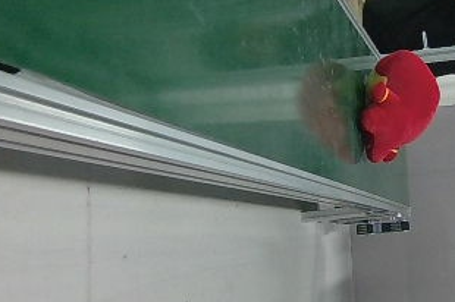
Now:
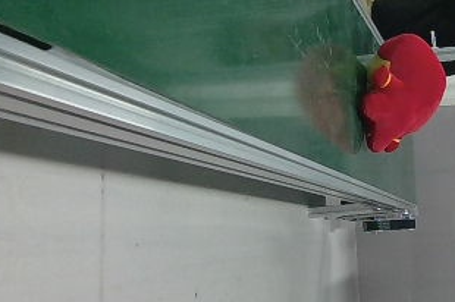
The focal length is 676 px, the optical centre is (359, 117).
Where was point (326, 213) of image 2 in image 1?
[319, 217]
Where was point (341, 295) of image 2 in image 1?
[336, 298]
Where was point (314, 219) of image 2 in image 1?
[307, 223]
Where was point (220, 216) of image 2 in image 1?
[211, 224]
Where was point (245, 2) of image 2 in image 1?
[227, 12]
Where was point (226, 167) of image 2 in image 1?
[214, 181]
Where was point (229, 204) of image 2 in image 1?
[220, 212]
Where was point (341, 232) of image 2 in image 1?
[335, 235]
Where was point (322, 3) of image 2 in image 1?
[308, 9]
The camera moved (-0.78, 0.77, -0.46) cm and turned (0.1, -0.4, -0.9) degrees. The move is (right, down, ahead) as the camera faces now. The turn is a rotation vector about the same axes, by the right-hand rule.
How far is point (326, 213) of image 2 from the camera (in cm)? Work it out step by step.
Match in image 1: (319, 217)
Lens distortion: small
With the camera's turn undone = (319, 217) rotated by (-0.1, 0.4, 0.9) degrees = (322, 218)
Disparity in y = 218 − 213 = 5 px, too small to triangulate
Depth ≈ 138.4 cm
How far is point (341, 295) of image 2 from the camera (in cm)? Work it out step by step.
Match in image 1: (336, 298)
Lens distortion: small
With the camera's turn undone = (336, 298) rotated by (-0.1, 0.4, 0.9) degrees = (338, 299)
Disparity in y = 299 − 295 = 4 px, too small to triangulate
Depth ≈ 157.8 cm
